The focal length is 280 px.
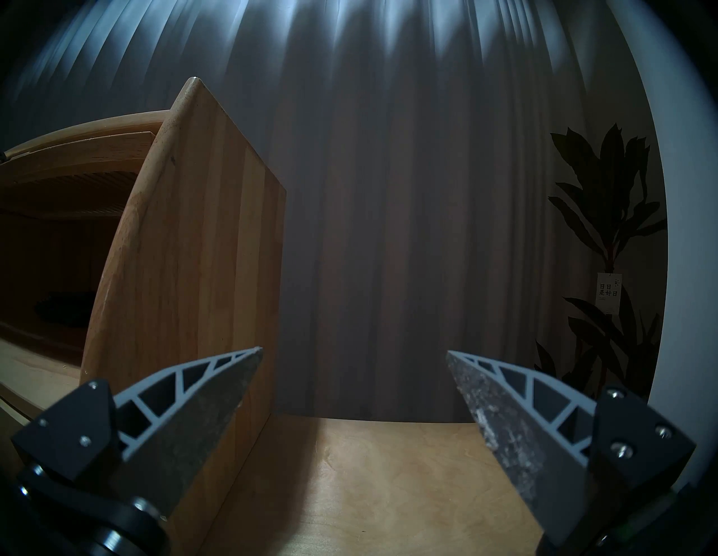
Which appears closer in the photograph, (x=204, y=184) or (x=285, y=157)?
(x=204, y=184)

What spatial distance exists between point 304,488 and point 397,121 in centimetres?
111.1

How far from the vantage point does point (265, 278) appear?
354 millimetres

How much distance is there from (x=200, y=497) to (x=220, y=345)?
0.456 ft

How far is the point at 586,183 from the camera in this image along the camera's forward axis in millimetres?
729

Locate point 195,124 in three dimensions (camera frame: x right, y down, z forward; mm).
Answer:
(-114, -108, 176)

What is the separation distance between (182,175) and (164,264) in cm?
6.1

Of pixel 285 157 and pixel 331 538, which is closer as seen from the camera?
pixel 331 538

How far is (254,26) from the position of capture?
1003 millimetres

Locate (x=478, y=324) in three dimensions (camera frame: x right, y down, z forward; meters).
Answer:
(0.459, 0.182, 0.990)

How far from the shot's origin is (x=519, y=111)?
3.259ft

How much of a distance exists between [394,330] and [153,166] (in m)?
0.912

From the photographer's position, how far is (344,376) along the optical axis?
3.196ft

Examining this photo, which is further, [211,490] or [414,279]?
[414,279]

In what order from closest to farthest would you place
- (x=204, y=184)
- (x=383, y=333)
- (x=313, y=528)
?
1. (x=204, y=184)
2. (x=313, y=528)
3. (x=383, y=333)

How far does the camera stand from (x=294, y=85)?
39.65 inches

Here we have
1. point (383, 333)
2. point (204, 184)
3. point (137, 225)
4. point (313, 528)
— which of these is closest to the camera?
point (137, 225)

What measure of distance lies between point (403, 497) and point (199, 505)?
22.1 centimetres

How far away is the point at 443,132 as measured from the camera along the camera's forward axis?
39.17 inches

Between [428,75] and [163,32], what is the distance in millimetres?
1232

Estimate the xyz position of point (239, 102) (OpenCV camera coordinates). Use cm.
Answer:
(-45.8, -68.7, 99.7)

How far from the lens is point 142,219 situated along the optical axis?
0.457 feet

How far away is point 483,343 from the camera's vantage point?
99.0 centimetres
